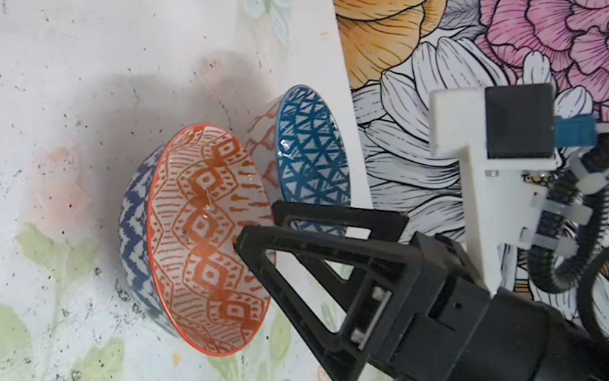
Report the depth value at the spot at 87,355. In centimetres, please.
Looks like 25.2 centimetres.
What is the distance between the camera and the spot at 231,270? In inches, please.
The camera is 12.8 inches from the spot at 231,270.
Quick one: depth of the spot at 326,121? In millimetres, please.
Looks like 433 millimetres.
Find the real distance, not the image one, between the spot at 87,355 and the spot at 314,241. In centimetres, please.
Close to 13.0 centimetres.
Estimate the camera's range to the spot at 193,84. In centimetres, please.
The depth is 36.6 centimetres.
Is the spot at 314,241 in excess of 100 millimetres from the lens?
Yes.
